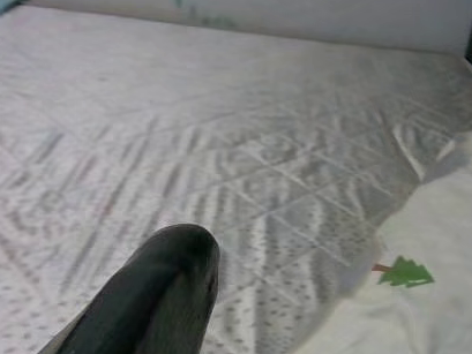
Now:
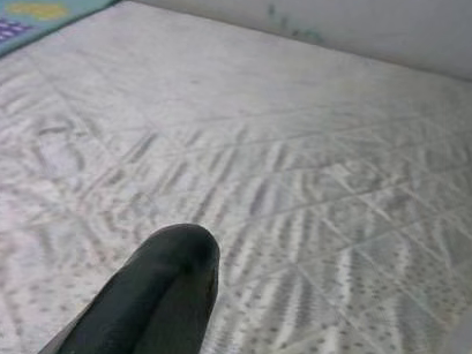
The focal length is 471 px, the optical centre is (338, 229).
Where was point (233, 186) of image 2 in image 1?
[146, 173]
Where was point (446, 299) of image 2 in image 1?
[359, 248]
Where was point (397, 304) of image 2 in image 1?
[312, 259]
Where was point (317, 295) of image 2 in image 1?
[233, 261]
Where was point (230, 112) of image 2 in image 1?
[139, 104]
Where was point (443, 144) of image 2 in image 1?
[357, 110]
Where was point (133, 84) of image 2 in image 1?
[35, 88]
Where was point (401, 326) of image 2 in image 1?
[315, 278]
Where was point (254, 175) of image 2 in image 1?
[166, 160]
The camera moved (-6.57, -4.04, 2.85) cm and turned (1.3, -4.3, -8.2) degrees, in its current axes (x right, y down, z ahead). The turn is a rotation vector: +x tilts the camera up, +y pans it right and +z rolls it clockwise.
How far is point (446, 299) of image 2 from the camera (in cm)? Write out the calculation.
Same point in image 1: (359, 248)
Lens distortion: small
Corrected for the turn = (359, 248) rotated by (-1.3, 4.3, 8.2) degrees = (391, 264)
Shift in x = 391 - 446 = -55 px
Pixels from centre = 391 - 338 = 53 px
Depth = (focal length * move right - pixels from centre * move ahead) / shift = (471 * (-6.57) - 53 * 2.85) / (-55) = (-3094.47 - 151.05) / (-55) = -3245.52 / (-55) = 59.0 cm
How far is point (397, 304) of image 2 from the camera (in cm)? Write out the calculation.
Same point in image 1: (312, 259)
Lens distortion: small
Corrected for the turn = (312, 259) rotated by (-1.3, 4.3, 8.2) degrees = (342, 268)
Shift in x = 342 - 397 = -55 px
Pixels from centre = 342 - 338 = 4 px
Depth = (focal length * move right - pixels from centre * move ahead) / shift = (471 * (-6.57) - 4 * 2.85) / (-55) = (-3094.47 - 11.4) / (-55) = -3105.87 / (-55) = 56.5 cm
